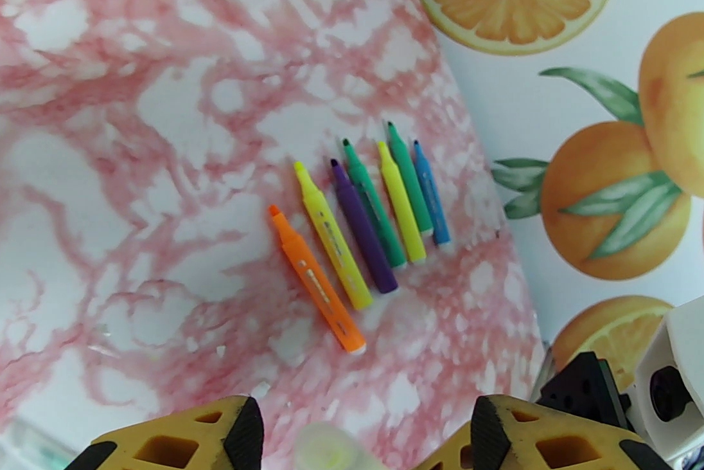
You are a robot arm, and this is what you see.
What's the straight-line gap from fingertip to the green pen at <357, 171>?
About 28.6 cm.
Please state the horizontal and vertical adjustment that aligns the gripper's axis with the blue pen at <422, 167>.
Right by 8.3 cm, then down by 9.5 cm.
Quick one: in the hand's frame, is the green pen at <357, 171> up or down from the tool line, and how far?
Down by 6.2 cm.
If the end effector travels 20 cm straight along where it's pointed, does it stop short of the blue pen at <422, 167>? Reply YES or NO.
YES.
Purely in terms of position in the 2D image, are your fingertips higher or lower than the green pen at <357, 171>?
Lower.
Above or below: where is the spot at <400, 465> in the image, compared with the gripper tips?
Below.
